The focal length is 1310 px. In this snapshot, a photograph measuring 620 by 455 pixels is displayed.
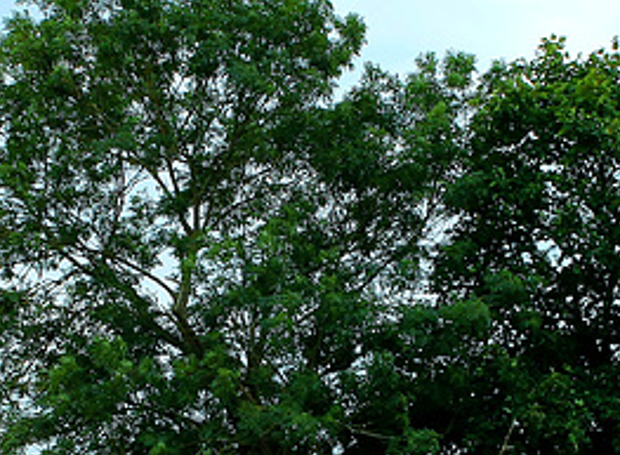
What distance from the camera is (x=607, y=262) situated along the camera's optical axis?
2314 centimetres

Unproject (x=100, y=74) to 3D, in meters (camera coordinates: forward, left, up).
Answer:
(23.24, 3.71, 2.71)

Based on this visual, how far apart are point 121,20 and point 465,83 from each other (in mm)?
6569

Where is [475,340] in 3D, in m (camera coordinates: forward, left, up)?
(22.80, -2.84, -1.96)

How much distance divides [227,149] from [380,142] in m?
2.75

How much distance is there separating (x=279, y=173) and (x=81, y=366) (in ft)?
16.9

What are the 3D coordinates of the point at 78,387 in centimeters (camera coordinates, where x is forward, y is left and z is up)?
(2059, 368, -255)

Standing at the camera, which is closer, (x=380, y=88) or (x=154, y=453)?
(x=154, y=453)

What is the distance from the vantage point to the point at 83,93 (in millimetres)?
23186

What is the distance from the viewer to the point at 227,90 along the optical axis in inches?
918

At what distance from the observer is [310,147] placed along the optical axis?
2345cm

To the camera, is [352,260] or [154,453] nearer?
[154,453]

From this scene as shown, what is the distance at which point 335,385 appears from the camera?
2191 cm

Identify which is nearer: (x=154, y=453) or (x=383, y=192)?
(x=154, y=453)

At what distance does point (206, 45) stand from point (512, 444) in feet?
28.3

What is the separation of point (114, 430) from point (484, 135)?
28.6 ft

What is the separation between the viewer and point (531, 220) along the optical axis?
78.9ft

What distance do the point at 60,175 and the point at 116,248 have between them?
1611mm

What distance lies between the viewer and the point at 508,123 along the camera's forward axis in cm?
2461

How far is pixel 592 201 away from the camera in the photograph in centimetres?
2345

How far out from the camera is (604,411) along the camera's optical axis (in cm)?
2218
